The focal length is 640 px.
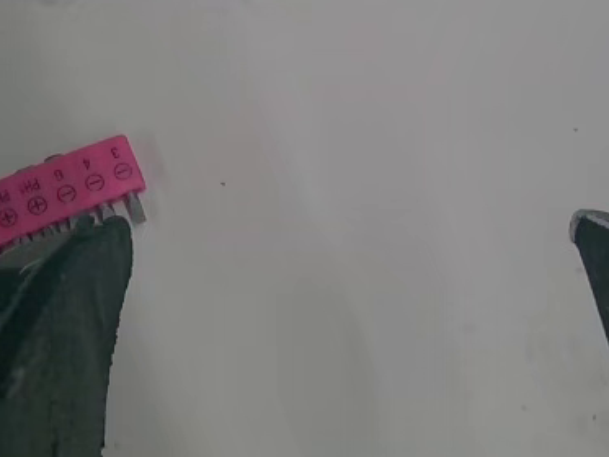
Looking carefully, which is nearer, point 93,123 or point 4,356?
point 4,356

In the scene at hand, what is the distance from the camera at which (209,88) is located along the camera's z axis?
0.599 feet

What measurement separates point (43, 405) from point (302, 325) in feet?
0.364

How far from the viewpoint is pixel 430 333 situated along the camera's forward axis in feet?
0.591

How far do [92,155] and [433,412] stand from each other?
4.41 inches

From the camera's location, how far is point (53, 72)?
6.88 inches

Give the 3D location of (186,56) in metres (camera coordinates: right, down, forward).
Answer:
(-0.034, -0.050, 0.183)

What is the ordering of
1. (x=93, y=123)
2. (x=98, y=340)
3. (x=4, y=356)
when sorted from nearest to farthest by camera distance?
(x=4, y=356), (x=98, y=340), (x=93, y=123)

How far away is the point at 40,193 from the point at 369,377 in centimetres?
9.7

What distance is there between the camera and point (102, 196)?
164mm

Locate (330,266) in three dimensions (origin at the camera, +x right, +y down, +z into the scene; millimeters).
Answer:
(7, 10, 179)

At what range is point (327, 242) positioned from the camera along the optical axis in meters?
0.181

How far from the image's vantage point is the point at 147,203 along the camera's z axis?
17.3cm

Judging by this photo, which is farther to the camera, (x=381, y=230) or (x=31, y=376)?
(x=381, y=230)

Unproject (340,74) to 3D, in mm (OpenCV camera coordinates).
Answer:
(11, -47, 191)

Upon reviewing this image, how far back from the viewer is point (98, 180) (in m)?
0.165

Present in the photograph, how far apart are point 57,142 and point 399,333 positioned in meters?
0.106

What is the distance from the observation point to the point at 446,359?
0.179 meters

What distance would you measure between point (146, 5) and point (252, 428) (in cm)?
12.1

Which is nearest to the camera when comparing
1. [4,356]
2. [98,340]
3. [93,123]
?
[4,356]

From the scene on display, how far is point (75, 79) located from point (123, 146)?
0.027 m

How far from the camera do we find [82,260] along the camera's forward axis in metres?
0.079

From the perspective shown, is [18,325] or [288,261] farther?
[288,261]
